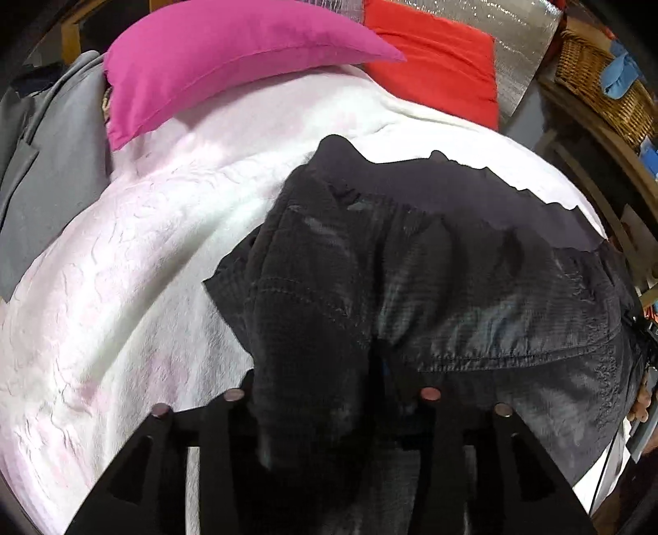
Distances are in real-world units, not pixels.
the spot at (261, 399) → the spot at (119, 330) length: 5.8 inches
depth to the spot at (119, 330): 5.5 inches
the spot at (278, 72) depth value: 9.3 inches
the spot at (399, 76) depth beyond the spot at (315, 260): 11.7 inches
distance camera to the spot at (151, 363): 5.2 inches
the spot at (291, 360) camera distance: 3.6 inches
